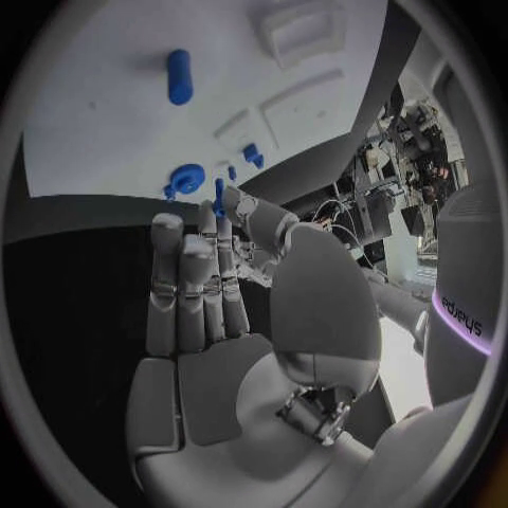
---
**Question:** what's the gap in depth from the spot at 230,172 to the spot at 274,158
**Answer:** 4.1 centimetres more distance.

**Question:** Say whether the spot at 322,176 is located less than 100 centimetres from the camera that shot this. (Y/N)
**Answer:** Y.

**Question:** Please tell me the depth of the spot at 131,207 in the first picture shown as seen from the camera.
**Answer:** Maybe 21.0 centimetres.

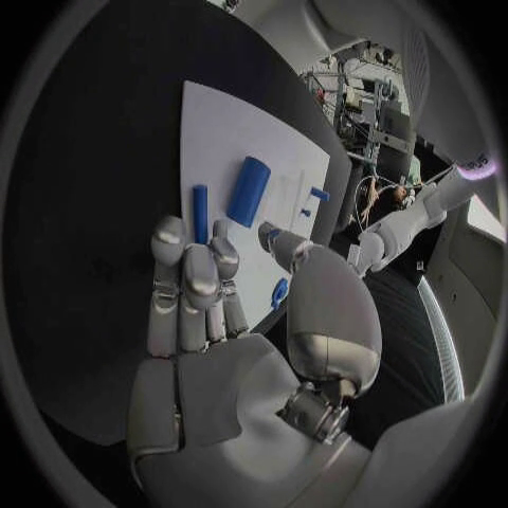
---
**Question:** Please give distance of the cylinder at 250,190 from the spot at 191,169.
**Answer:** Roughly 6.4 centimetres in a straight line.

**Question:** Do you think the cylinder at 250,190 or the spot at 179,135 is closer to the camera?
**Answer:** The nearer one is the spot at 179,135.

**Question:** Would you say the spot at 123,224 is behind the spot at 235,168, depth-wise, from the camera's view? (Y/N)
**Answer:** N.

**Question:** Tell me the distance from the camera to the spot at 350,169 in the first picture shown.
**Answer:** Approximately 101.5 centimetres.

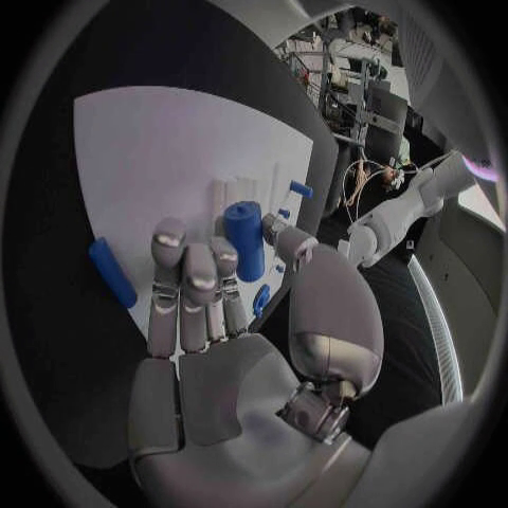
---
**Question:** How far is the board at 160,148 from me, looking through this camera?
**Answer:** Somewhere near 8.4 centimetres.

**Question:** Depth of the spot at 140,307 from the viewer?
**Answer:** Roughly 11.4 centimetres from the viewpoint.

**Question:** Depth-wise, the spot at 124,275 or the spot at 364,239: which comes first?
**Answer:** Closer: the spot at 124,275

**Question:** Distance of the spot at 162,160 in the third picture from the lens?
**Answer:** Somewhere near 9.0 centimetres.

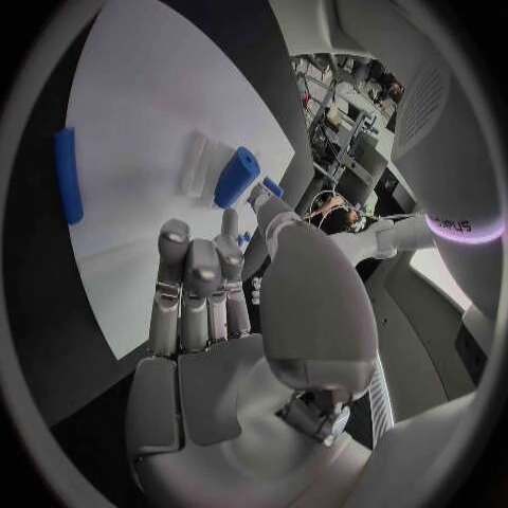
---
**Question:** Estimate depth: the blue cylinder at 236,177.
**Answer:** Its depth is about 14.7 centimetres.

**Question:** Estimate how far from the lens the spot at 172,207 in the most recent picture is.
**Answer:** Around 14.3 centimetres.

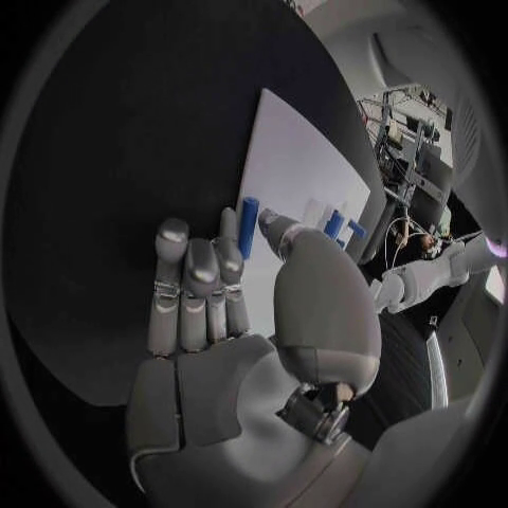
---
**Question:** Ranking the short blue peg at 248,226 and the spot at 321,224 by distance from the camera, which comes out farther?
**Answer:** Farther: the spot at 321,224

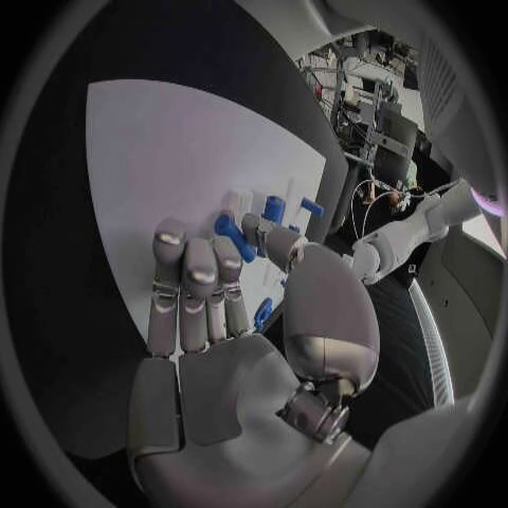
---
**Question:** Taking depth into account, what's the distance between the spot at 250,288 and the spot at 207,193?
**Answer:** Approximately 17.0 centimetres.

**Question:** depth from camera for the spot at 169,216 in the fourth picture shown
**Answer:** Its depth is about 14.8 centimetres.

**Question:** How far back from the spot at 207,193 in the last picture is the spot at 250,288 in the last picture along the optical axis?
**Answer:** Approximately 13.7 centimetres.

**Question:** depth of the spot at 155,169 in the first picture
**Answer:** Maybe 16.4 centimetres.

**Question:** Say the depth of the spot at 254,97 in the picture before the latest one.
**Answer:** Maybe 9.2 centimetres.

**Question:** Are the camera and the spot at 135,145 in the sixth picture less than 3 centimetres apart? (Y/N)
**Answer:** N.

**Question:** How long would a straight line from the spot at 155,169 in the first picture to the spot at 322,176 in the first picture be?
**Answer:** approx 51.6 centimetres

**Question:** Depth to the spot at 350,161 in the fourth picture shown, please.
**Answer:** 94.6 centimetres or so.

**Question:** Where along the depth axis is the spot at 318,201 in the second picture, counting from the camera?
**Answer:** 37.1 centimetres.

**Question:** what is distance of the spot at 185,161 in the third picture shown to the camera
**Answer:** Maybe 10.5 centimetres.

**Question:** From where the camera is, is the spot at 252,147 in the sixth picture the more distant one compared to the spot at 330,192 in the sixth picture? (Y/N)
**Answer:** N.

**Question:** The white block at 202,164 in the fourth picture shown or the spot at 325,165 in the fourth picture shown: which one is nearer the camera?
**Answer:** Closer: the white block at 202,164 in the fourth picture shown

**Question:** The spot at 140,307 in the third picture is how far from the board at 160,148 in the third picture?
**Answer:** Around 12.0 centimetres.

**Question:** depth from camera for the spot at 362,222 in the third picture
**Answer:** It's 32.9 centimetres away.

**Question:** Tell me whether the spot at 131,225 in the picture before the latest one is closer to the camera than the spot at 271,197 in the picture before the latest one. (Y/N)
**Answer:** Y.

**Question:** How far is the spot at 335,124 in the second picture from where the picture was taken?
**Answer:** About 92.5 centimetres.

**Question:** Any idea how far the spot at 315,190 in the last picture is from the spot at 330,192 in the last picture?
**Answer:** The distance is about 15.8 centimetres.

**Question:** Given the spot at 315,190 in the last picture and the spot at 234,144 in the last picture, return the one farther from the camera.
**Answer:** The spot at 315,190 in the last picture.

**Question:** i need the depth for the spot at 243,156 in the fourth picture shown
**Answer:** Estimated at 14.2 centimetres.

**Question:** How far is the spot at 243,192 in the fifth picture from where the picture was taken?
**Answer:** The spot at 243,192 in the fifth picture sits about 12.9 centimetres away.

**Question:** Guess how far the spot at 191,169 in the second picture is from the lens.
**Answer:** 11.9 centimetres, roughly.

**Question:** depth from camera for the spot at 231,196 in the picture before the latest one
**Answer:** I'd estimate 12.9 centimetres.

